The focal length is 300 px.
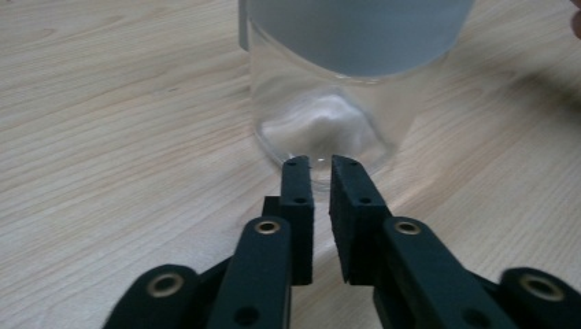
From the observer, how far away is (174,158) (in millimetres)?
154

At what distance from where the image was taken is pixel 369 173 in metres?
0.158

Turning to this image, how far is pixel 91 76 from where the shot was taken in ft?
0.629

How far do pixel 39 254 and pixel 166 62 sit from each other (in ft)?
0.464

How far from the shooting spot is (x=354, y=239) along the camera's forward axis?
0.075 meters

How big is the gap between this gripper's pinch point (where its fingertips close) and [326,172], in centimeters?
4.6

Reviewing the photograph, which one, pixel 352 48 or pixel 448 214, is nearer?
pixel 352 48

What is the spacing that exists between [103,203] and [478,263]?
17.1 centimetres

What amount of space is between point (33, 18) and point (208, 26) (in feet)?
0.441

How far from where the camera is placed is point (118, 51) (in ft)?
0.694

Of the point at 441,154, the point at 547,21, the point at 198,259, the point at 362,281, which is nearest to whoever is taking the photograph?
the point at 362,281

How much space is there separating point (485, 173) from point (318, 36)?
13.3 cm

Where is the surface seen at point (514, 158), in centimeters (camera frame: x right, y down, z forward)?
(13.3, -0.5, 17.4)

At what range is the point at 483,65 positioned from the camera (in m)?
0.240

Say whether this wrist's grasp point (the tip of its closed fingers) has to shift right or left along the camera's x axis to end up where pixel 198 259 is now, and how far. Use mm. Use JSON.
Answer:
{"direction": "left", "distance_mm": 48}

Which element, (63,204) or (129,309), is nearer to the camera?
(129,309)

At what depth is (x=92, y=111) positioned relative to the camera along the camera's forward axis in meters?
0.171

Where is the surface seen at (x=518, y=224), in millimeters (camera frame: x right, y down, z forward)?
(113, 29, 145)

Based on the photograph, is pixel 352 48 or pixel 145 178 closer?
pixel 352 48

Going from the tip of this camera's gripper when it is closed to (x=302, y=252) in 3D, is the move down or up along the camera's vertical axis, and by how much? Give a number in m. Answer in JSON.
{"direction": "down", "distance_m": 0.017}

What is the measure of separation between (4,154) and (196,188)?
0.099 meters

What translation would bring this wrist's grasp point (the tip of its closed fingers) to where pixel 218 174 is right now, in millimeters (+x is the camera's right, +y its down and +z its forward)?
(-46, -1, 37)

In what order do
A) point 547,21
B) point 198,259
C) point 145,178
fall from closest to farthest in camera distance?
point 198,259, point 145,178, point 547,21

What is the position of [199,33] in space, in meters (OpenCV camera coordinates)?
(-0.074, -0.106, 0.236)

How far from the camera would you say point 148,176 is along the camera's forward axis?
0.146 metres

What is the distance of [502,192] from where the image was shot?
0.157m

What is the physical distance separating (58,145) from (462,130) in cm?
23.3
